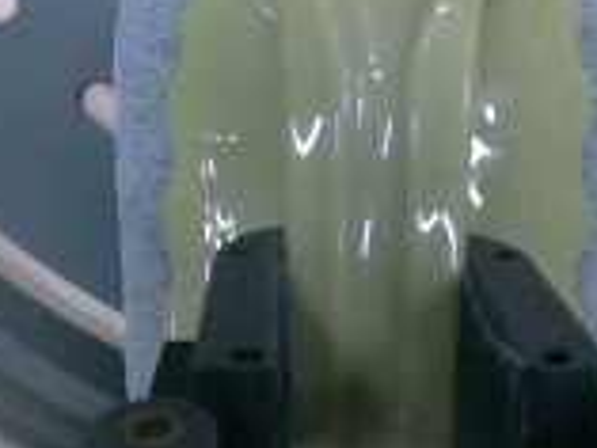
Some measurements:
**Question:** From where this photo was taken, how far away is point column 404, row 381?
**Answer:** 9.3 cm

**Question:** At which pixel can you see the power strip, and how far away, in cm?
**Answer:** no power strip in view

